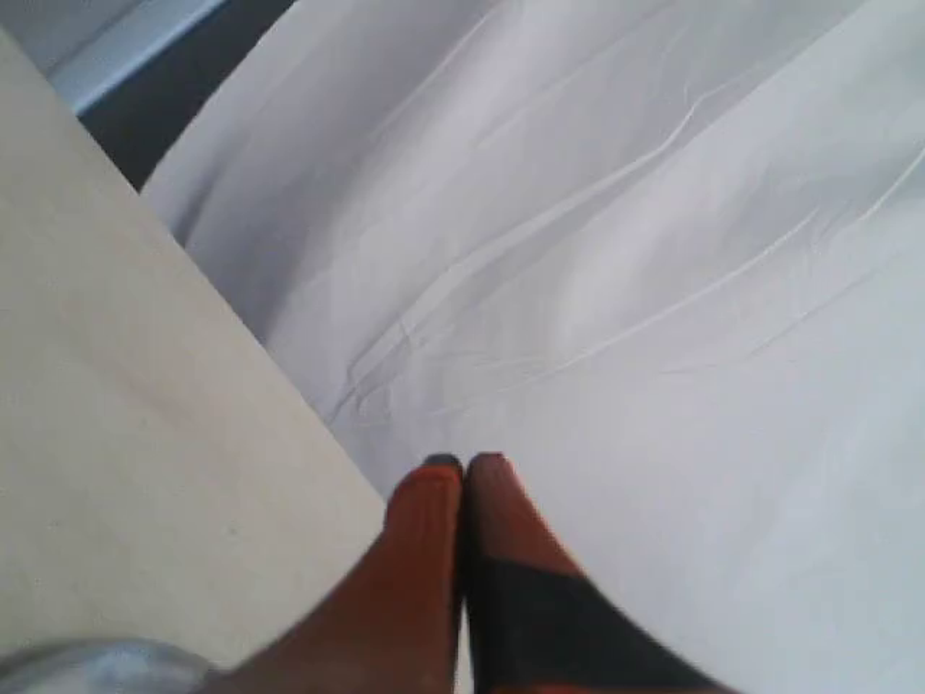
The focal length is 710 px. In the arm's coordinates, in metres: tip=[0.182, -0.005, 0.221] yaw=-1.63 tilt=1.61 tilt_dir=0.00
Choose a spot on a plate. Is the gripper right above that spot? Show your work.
Plate: pixel (101, 670)
Where the gripper would land: below the picture
Offset right in the picture ≈ 0.059 m
Offset up in the picture ≈ 0.148 m
Picture right, in the arm's axes = (cos(yaw), sin(yaw)) = (cos(-1.63), sin(-1.63)) = (-0.059, -0.998)
Picture up, in the arm's axes = (-sin(yaw), cos(yaw)) = (0.998, -0.059)
Move = offset right * picture right + offset up * picture up = 0.059 * (-0.059, -0.998) + 0.148 * (0.998, -0.059) = (0.144, -0.068) m
Target = tip + move = (0.182, -0.005) + (0.144, -0.068) = (0.326, -0.073) m
Distance to move = sqrt(0.144^2 + (-0.068)^2) = 0.159 m
Lined up (within 0.02 m)? 0.159 >= 0.02, so no
